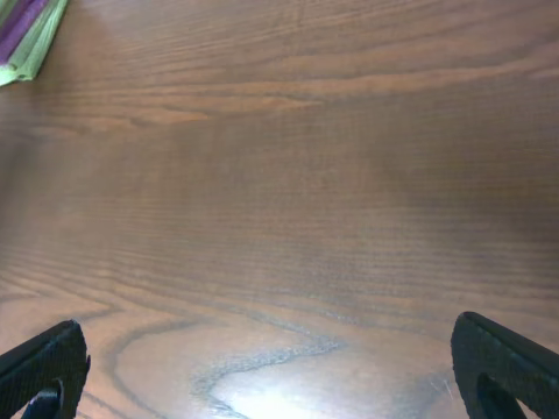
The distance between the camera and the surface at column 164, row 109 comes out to 15 in.
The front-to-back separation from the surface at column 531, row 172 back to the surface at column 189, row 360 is 2 in.
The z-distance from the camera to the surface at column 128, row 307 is 13 in.
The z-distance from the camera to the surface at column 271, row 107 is 13 in.
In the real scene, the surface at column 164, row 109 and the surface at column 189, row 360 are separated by 9 in, point to point.
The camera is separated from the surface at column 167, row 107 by 15 in.
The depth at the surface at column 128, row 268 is 13 in.
